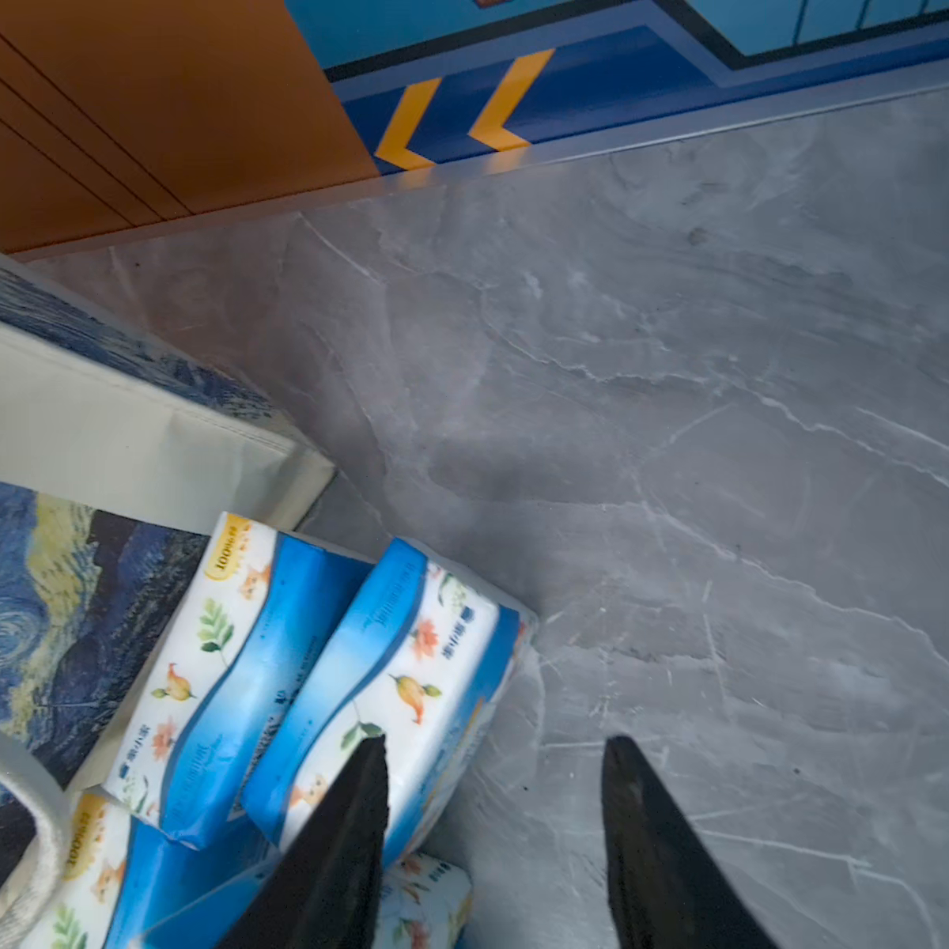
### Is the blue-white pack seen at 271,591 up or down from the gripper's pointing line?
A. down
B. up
A

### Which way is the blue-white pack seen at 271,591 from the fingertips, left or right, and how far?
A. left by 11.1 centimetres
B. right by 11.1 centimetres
A

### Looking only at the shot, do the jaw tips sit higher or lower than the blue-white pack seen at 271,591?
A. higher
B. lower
B

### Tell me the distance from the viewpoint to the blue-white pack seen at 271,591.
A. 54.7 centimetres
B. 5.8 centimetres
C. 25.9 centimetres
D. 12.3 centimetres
C

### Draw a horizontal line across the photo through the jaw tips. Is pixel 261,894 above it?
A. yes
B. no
B

